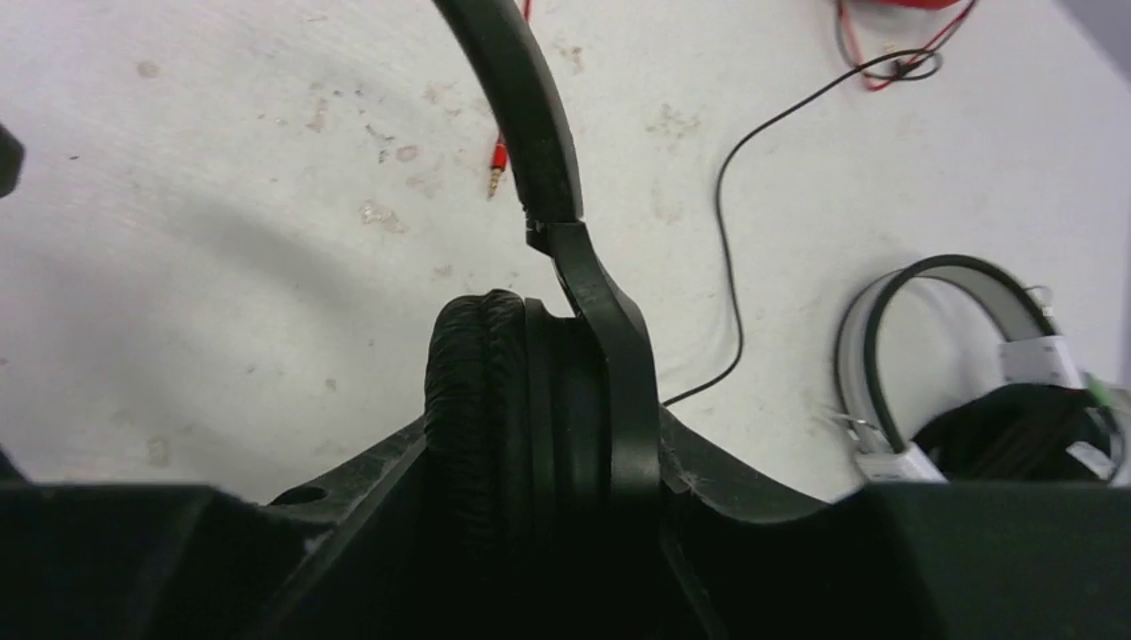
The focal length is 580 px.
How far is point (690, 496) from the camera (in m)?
0.074
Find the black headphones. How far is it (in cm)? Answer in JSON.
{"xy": [539, 380], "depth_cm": 9.2}
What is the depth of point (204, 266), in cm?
22.2
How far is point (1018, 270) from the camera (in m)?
0.470
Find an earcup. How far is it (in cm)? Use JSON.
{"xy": [476, 430], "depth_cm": 9.1}
